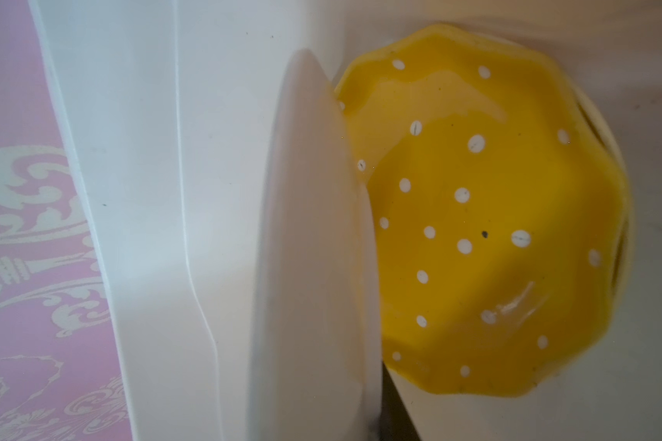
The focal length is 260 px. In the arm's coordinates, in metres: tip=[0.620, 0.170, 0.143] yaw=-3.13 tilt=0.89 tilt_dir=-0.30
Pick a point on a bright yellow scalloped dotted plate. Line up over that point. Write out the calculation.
Bright yellow scalloped dotted plate: pixel (474, 220)
Where the gripper would land: (457, 296)
Error right in the image: about 0.004 m
Error up in the image: about 0.042 m
Image right, in the arm's axes = (cos(yaw), sin(yaw)) = (cos(-3.13), sin(-3.13)) = (-1.000, -0.012)
Image up, in the arm's axes = (-sin(yaw), cos(yaw)) = (0.012, -1.000)
Move = error right * image right + error up * image up = 0.004 * (-1.000, -0.012) + 0.042 * (0.012, -1.000) = (-0.003, -0.042) m
Goal = tip + move = (0.620, 0.170) + (-0.003, -0.042) = (0.617, 0.128) m
Distance to move = sqrt((-0.003)^2 + (-0.042)^2) = 0.042 m
Lined up before moving (within 0.02 m)? 0.042 >= 0.02, so no
